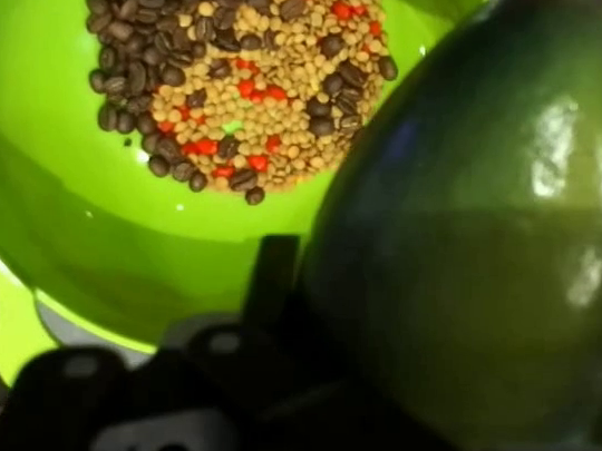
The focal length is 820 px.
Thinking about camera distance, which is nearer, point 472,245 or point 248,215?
point 472,245

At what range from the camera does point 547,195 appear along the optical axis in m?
0.11

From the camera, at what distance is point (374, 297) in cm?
11.7

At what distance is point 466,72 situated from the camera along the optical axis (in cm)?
11.6

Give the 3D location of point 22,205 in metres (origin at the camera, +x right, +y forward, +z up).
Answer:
(-0.098, 0.298, 0.007)

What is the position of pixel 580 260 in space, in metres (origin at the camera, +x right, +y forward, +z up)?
(0.038, 0.109, -0.005)

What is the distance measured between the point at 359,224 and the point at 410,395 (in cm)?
2.5

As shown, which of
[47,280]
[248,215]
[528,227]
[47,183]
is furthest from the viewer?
[248,215]

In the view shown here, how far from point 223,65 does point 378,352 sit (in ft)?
0.79

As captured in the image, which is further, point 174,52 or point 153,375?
point 174,52

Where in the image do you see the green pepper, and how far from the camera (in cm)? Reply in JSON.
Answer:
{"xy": [566, 227], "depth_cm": 10.9}

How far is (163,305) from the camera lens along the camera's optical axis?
1.051ft

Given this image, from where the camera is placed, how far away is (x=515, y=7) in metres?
0.12

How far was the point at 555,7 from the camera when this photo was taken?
0.381ft

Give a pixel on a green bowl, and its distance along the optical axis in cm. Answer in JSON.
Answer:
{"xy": [41, 149], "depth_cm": 32.0}

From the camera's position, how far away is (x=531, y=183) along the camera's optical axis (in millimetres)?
109

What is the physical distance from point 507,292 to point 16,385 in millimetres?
65

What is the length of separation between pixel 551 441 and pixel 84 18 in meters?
0.26

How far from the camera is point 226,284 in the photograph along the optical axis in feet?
1.12
